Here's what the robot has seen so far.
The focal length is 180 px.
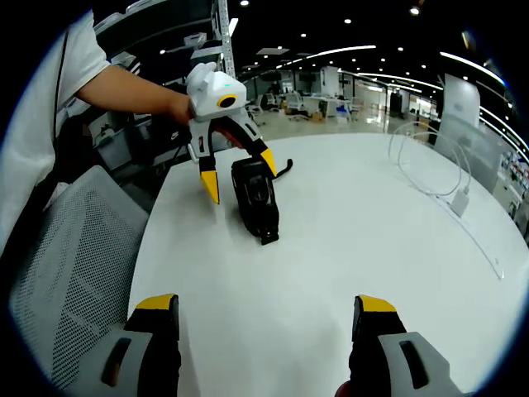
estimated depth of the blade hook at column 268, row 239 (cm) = 21.7
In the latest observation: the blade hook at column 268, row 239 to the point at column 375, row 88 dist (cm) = 597.1
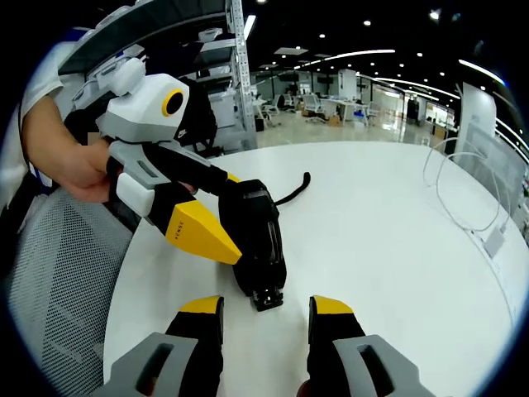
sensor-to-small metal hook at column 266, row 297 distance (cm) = 14.0
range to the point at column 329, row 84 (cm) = 411.9
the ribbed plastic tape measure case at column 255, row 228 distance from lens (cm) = 12.8
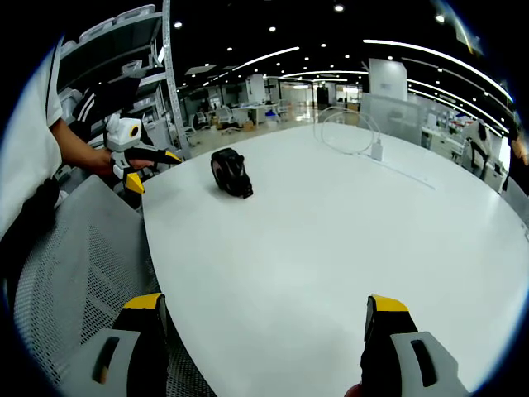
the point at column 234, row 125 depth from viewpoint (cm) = 444.3
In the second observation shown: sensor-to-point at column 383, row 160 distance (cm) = 37.7
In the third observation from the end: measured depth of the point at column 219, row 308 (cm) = 15.5
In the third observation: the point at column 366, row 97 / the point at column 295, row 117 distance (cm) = 411.6
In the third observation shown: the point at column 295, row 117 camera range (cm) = 453.0
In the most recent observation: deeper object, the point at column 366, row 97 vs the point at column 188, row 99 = point at column 188, row 99
